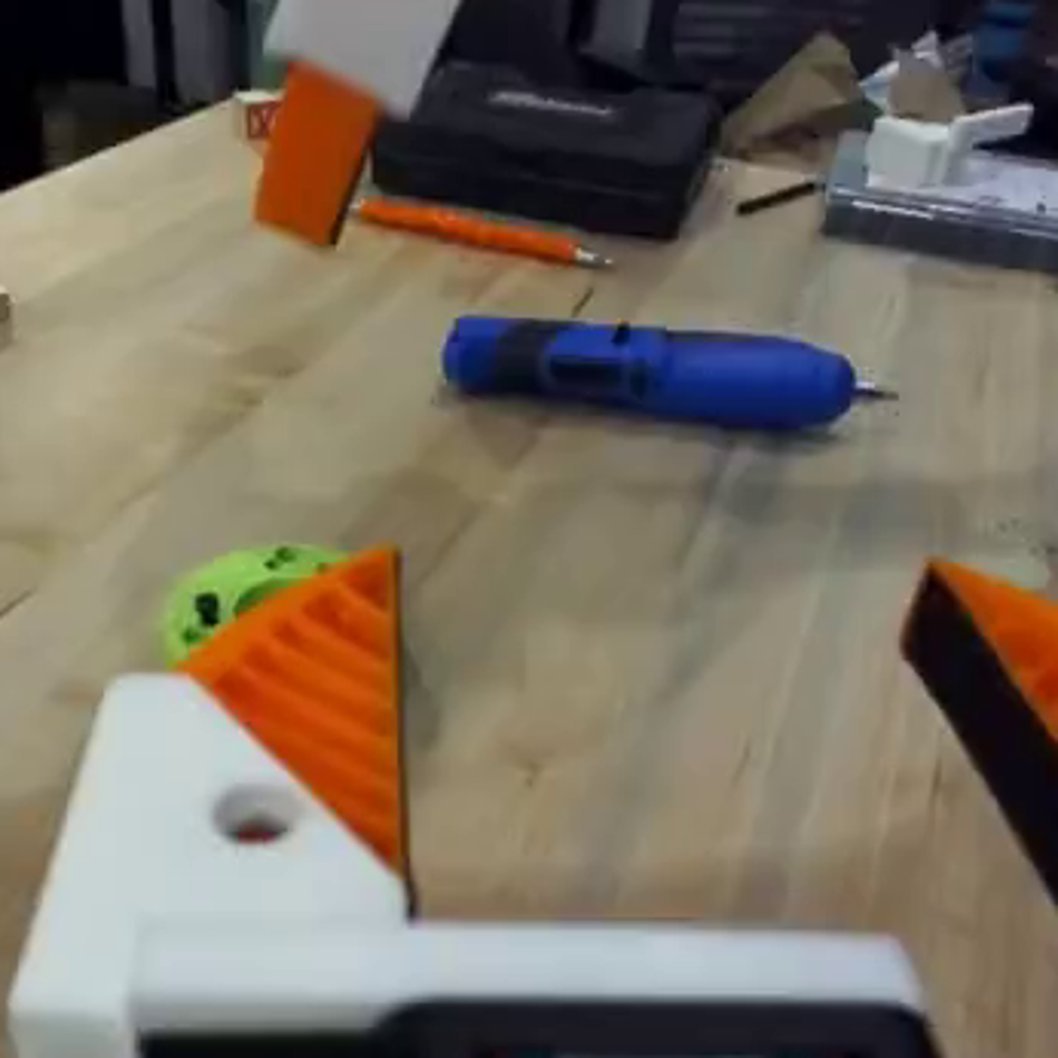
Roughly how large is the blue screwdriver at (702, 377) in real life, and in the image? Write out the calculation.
Physical size ≈ 23.7 cm
Edges: (441, 356), (877, 392)
Size in pixels = sqrt((877 - 441)^2 + (392 - 356)^2) = 437 px
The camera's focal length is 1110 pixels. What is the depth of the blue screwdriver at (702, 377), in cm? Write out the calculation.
Depth = focal length * physical size / size in pixels = 1110 * 23.7 / 437 = 60.2 cm
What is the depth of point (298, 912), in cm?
12.3
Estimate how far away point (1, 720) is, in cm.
39.0
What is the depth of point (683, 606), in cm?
45.8
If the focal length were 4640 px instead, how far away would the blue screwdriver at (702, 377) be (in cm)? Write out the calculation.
Depth = focal length * physical size / size in pixels = 4640 * 23.7 / 437 = 251.6 cm
